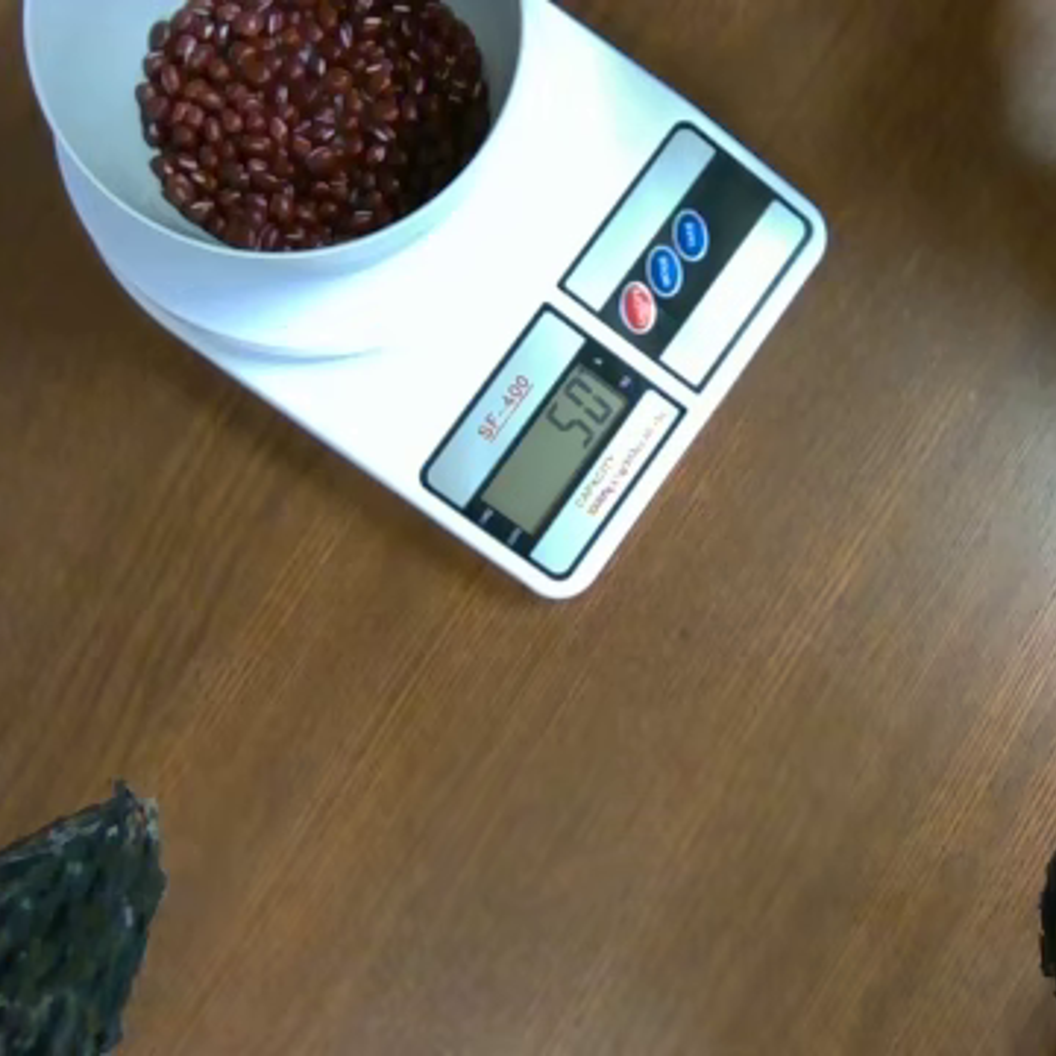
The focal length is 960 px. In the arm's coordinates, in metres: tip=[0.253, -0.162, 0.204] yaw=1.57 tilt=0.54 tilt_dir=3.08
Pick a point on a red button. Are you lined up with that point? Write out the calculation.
Red button: at (638, 303)
Where the gripper would land: (587, 685)
Error right in the picture ~ 0.014 m
Error up in the picture ~ 0.121 m
Picture right, in the arm's axes = (cos(yaw), sin(yaw)) = (cos(1.57), sin(1.57)) = (0.001, 1.000)
Picture up, in the arm's axes = (-sin(yaw), cos(yaw)) = (-1.000, 0.001)
Move = error right * picture right + error up * picture up = 0.014 * (0.001, 1.000) + 0.121 * (-1.000, 0.001) = (-0.121, 0.014) m
Goal = tip + move = (0.253, -0.162) + (-0.121, 0.014) = (0.132, -0.148) m
Distance to move = sqrt((-0.121)**2 + 0.014**2) = 0.122 m
Lined up (within 0.02 m)? 0.122 >= 0.02, so no
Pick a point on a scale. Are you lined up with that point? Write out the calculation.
Scale: at (561, 327)
Where the gripper would land: (587, 685)
Error right in the picture ~ -0.010 m
Error up in the picture ~ 0.112 m
Picture right, in the arm's axes = (cos(yaw), sin(yaw)) = (cos(1.57), sin(1.57)) = (0.001, 1.000)
Picture up, in the arm's axes = (-sin(yaw), cos(yaw)) = (-1.000, 0.001)
Move = error right * picture right + error up * picture up = -0.010 * (0.001, 1.000) + 0.112 * (-1.000, 0.001) = (-0.112, -0.010) m
Goal = tip + move = (0.253, -0.162) + (-0.112, -0.010) = (0.141, -0.172) m
Distance to move = sqrt((-0.112)**2 + (-0.010)**2) = 0.112 m
Lined up (within 0.02 m)? 0.112 >= 0.02, so no
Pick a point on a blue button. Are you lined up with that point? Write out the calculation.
Blue button: at (690, 224)
Where the gripper would land: (587, 685)
Error right in the picture ~ 0.031 m
Error up in the picture ~ 0.147 m
Picture right, in the arm's axes = (cos(yaw), sin(yaw)) = (cos(1.57), sin(1.57)) = (0.001, 1.000)
Picture up, in the arm's axes = (-sin(yaw), cos(yaw)) = (-1.000, 0.001)
Move = error right * picture right + error up * picture up = 0.031 * (0.001, 1.000) + 0.147 * (-1.000, 0.001) = (-0.147, 0.031) m
Goal = tip + move = (0.253, -0.162) + (-0.147, 0.031) = (0.106, -0.131) m
Distance to move = sqrt((-0.147)**2 + 0.031**2) = 0.150 m
Lined up (within 0.02 m)? 0.150 >= 0.02, so no
